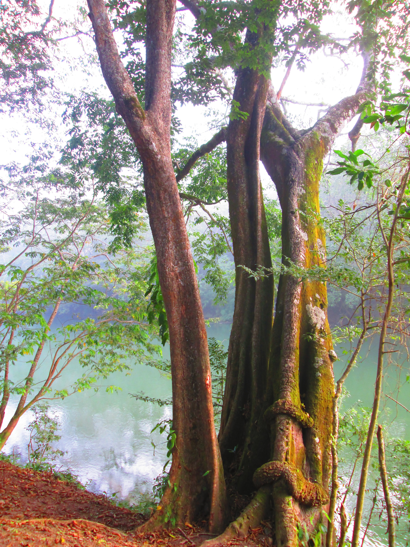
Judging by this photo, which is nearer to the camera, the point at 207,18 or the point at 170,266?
the point at 170,266

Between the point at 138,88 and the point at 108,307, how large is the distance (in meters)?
5.10

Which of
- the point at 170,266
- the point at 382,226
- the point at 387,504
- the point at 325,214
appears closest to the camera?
the point at 387,504

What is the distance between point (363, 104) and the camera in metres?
1.16

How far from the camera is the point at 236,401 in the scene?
8.05 ft

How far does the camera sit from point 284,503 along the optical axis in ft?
5.28

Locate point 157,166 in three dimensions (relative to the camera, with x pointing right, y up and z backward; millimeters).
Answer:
(-285, 645, -2020)

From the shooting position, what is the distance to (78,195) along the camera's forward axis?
6.27 m

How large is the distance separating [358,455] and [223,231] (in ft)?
10.2

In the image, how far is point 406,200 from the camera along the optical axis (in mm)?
1174

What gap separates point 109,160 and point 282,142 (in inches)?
86.5

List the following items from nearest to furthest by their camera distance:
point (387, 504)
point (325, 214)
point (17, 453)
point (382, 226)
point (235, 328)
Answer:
point (387, 504) → point (382, 226) → point (235, 328) → point (17, 453) → point (325, 214)

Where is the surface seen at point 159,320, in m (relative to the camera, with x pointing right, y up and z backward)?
(-0.33, -0.34, -2.44)

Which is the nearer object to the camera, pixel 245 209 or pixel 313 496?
pixel 313 496

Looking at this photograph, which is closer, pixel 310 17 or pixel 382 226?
pixel 382 226

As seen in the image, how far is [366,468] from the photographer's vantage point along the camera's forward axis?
117cm

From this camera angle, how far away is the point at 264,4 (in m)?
2.66

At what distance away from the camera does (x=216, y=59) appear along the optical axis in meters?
3.10

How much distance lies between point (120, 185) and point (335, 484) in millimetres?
4179

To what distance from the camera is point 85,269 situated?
17.0 ft

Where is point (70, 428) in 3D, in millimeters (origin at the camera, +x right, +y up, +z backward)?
(-3148, -3634, -7883)

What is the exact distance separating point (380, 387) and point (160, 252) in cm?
131

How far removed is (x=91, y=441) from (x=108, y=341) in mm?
3149
